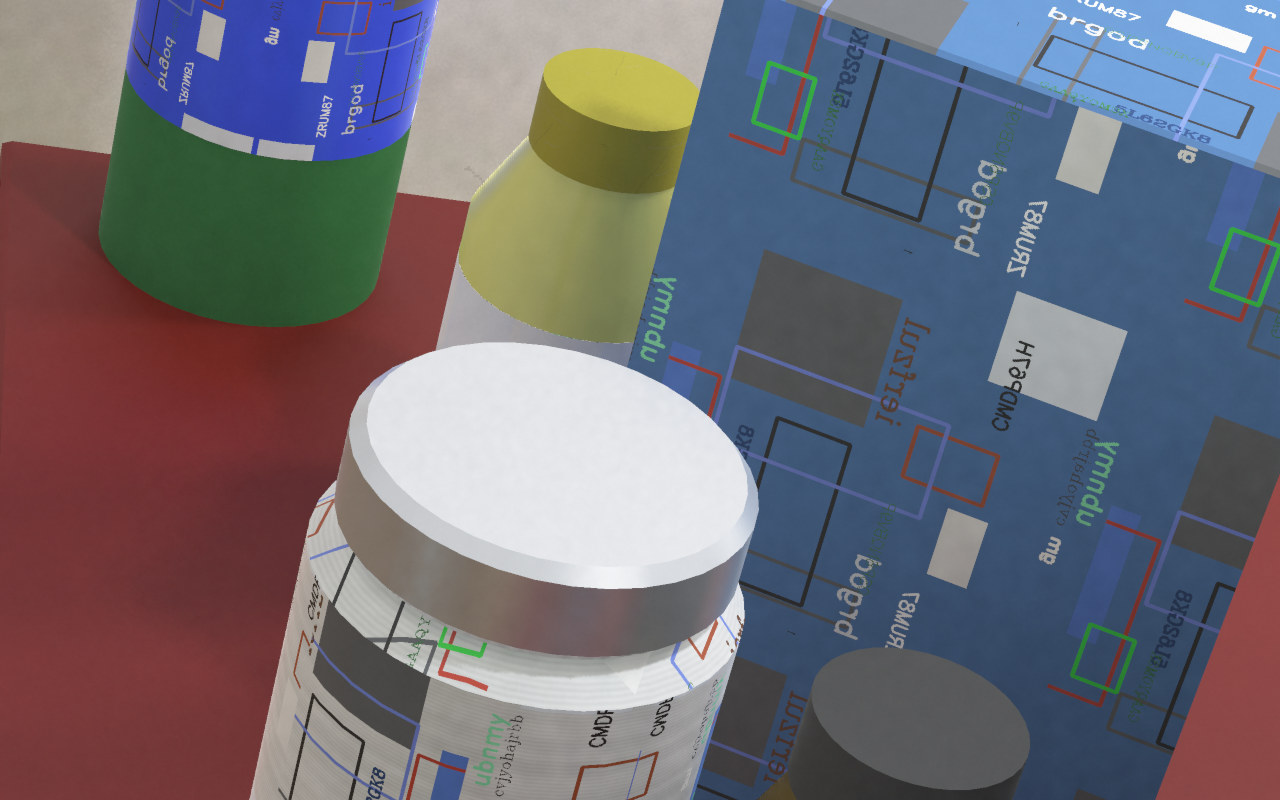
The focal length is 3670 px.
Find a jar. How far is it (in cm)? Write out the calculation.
Pixel: (513, 589)
Opposite edges: (303, 551), (737, 645)
Apparent span = sqrt((737 - 303)**2 + (645 - 551)**2) = 444 px
Physical span ~ 6.0 cm
Depth = focal length * physical span / apparent span = 3670 * 6.0 / 444 = 49.6 cm
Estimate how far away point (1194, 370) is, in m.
0.551
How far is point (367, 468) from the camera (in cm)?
47.7
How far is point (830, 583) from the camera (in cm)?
58.9
